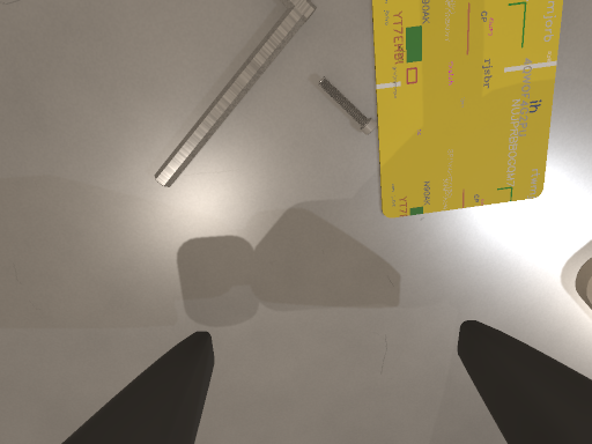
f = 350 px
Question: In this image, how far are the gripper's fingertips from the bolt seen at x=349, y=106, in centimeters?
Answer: About 7.1 cm.

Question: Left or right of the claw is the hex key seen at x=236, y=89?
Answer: Confirmed: left.

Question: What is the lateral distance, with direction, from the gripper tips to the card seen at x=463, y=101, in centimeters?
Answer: Roughly 3.8 cm to the right for the card seen at x=463, y=101.

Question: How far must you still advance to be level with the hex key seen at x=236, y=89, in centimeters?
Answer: About 1.3 cm, forward only.

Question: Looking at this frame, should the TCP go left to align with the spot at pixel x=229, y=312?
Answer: yes

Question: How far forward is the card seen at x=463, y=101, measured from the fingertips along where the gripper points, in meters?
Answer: About 0.021 m, forward only.

